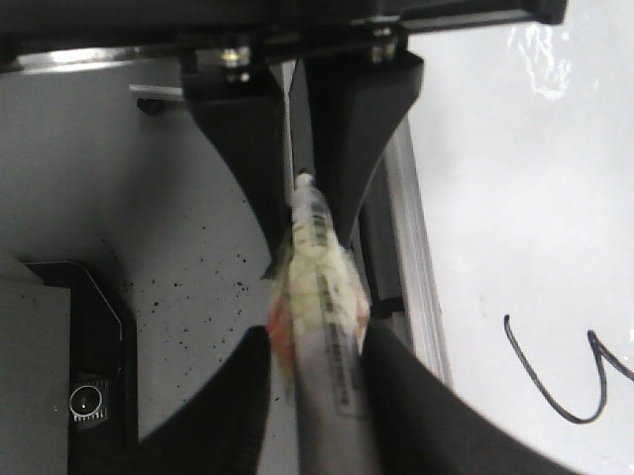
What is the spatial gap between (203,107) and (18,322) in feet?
2.155

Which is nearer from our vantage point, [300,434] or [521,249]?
[300,434]

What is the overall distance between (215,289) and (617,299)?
94.0cm

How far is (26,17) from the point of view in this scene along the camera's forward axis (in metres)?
0.105

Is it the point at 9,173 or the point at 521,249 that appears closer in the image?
the point at 521,249

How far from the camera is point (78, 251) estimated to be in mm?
1068

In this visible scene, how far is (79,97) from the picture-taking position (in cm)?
120.1

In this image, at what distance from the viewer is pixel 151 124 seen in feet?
3.960

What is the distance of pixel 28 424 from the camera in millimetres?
639

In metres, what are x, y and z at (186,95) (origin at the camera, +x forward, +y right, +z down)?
(0.111, -0.031, -0.030)

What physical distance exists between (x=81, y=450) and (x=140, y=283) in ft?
1.216

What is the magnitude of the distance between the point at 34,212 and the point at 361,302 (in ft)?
3.793

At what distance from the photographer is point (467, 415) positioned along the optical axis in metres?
0.076

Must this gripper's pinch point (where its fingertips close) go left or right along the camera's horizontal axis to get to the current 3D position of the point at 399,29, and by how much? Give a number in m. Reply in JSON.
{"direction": "right", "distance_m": 0.018}

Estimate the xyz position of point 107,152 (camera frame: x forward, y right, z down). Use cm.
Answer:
(116.5, -50.9, -17.8)

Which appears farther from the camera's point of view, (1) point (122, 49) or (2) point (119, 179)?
(2) point (119, 179)

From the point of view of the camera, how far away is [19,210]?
3.534 feet

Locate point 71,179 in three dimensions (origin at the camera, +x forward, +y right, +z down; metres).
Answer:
(1.127, -0.574, -0.110)

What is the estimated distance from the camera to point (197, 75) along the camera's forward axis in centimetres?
11.0

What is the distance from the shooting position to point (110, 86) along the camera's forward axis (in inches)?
48.21

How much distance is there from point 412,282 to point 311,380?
201 millimetres

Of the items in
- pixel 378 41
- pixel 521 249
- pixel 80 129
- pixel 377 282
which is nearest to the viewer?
pixel 378 41

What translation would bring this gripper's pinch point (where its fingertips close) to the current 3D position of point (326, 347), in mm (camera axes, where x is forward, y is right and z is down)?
(-17, 0, -7)

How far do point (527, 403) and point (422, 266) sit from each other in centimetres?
8.9

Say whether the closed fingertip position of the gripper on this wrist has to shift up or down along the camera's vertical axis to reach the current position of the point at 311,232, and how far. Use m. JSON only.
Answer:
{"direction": "up", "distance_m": 0.030}

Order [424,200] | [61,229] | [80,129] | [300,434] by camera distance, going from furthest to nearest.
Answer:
[80,129]
[61,229]
[424,200]
[300,434]

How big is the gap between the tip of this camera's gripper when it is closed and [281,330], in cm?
1.2
